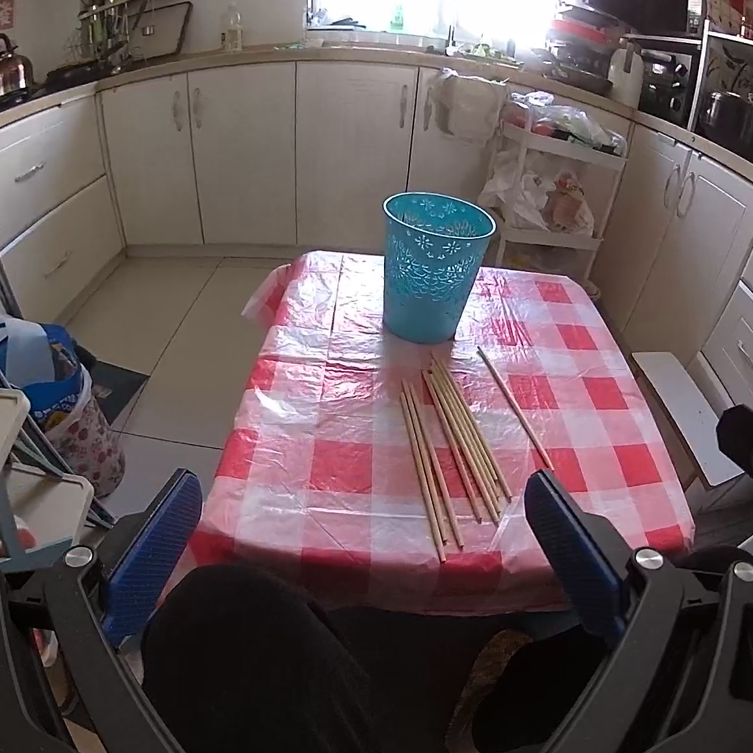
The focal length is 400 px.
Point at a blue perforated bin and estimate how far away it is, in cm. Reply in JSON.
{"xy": [437, 237], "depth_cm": 39.3}
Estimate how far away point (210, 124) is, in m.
1.101
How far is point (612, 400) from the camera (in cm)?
44.3
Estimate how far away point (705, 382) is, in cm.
71.6
